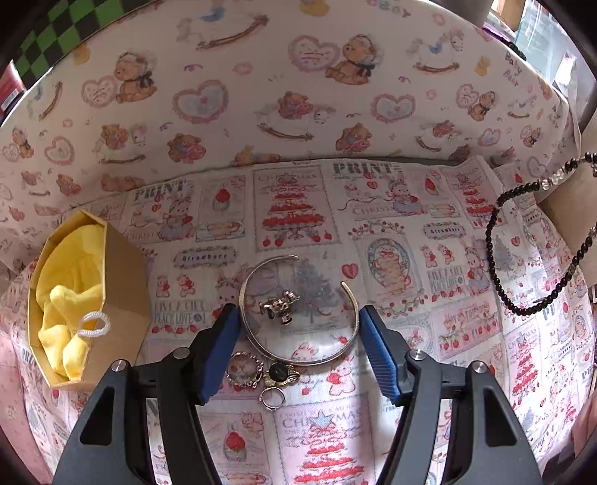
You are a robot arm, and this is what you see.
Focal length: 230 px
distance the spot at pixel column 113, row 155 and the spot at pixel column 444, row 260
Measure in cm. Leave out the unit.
26.2
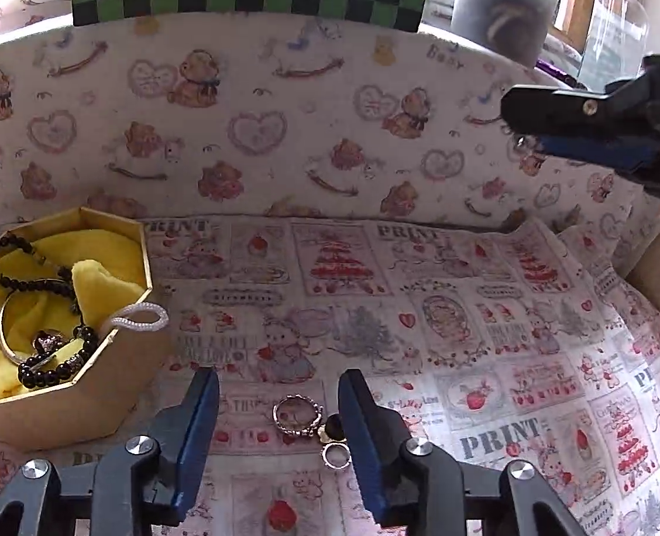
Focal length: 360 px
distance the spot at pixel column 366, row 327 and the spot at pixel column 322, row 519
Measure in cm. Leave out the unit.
10.2
